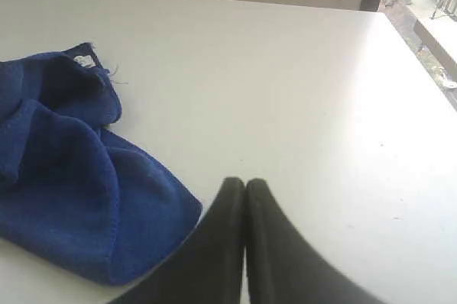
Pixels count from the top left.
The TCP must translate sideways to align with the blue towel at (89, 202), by 12.1 centimetres left.
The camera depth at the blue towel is 30.2 centimetres.
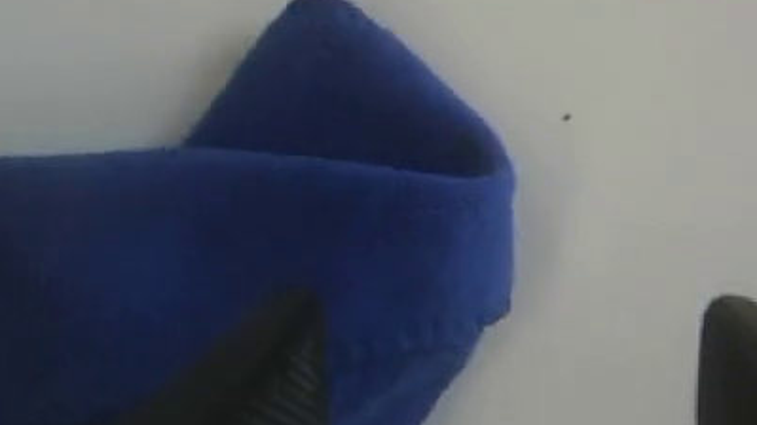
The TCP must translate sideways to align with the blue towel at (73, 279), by 8.0 centimetres left.
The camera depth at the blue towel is 17.4 centimetres.
